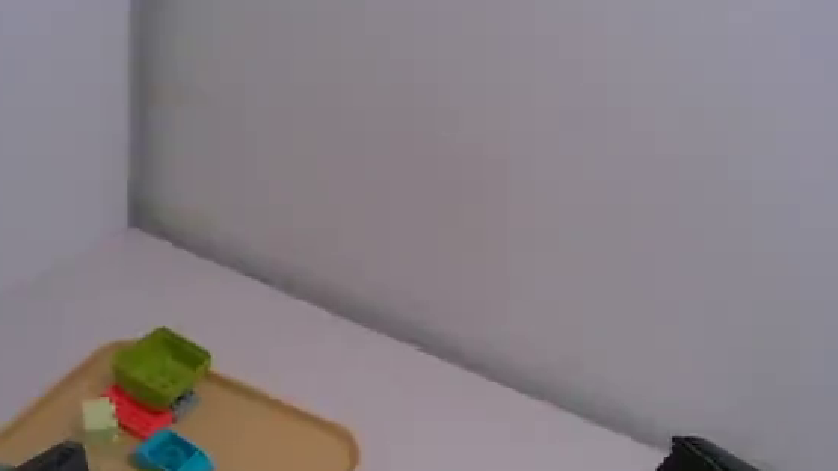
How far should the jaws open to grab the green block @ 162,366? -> 6.6 cm
